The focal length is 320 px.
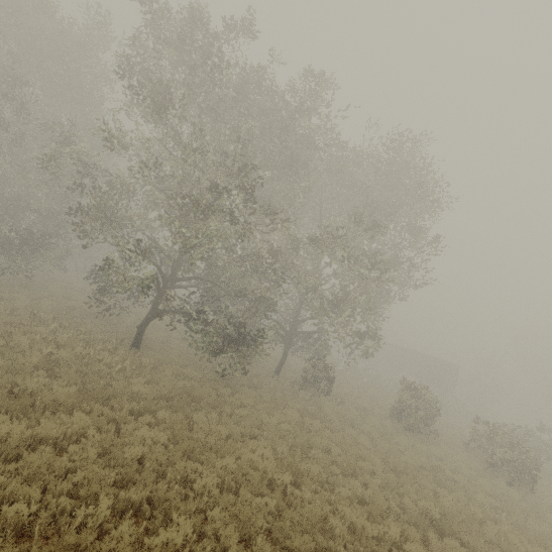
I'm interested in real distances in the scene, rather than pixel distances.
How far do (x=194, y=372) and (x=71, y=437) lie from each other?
7805 millimetres

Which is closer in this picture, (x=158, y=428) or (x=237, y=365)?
(x=158, y=428)

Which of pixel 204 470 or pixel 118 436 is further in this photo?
pixel 118 436

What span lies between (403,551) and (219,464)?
5300 millimetres

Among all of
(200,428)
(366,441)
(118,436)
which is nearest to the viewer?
(118,436)

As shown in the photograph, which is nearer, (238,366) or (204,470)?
(204,470)

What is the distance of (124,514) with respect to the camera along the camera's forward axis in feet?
22.1

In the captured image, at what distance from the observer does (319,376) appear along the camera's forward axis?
2109cm

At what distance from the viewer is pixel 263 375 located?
21296mm

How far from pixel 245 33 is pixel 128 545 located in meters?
17.3

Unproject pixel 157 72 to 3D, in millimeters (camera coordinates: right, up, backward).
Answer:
(-5538, 9618, -14934)

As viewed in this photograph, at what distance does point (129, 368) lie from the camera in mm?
13413

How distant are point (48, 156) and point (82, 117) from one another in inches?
403

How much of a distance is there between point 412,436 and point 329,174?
16358 millimetres

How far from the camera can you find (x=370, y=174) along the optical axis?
19390mm

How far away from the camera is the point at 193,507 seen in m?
7.15

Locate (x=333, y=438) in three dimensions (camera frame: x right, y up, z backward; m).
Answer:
(2.53, -7.07, -14.36)

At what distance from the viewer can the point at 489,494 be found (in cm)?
1440

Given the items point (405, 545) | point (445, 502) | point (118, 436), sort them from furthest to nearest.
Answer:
1. point (445, 502)
2. point (118, 436)
3. point (405, 545)

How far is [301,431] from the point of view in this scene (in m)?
14.1

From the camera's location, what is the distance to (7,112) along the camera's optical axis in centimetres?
1538

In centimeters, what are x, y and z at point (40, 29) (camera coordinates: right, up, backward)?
(-1430, 1504, -1938)
